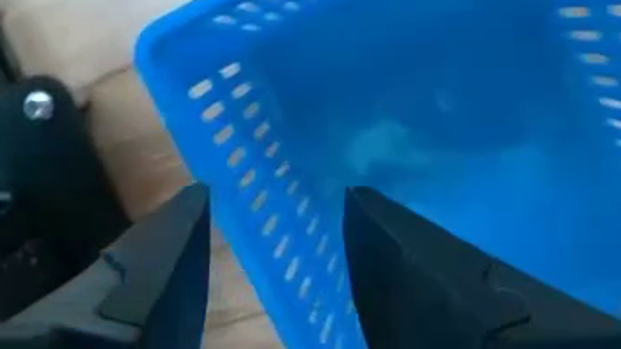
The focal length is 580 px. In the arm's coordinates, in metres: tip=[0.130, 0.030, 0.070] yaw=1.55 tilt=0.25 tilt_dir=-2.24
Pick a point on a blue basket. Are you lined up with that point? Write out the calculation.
Blue basket: pixel (462, 61)
Where the gripper would land: (320, 113)
Error right in the image ≈ 0.047 m
Error up in the image ≈ 0.019 m
Image right, in the arm's axes = (cos(yaw), sin(yaw)) = (cos(1.55), sin(1.55)) = (0.021, 1.000)
Image up, in the arm's axes = (-sin(yaw), cos(yaw)) = (-1.000, 0.021)
Move = error right * image right + error up * image up = 0.047 * (0.021, 1.000) + 0.019 * (-1.000, 0.021) = (-0.018, 0.047) m
New position = tip + move = (0.130, 0.030) + (-0.018, 0.047) = (0.112, 0.077) m
Distance to move = sqrt((-0.018)^2 + 0.047^2) = 0.050 m
Lined up (within 0.02 m)? 0.050 >= 0.02, so no
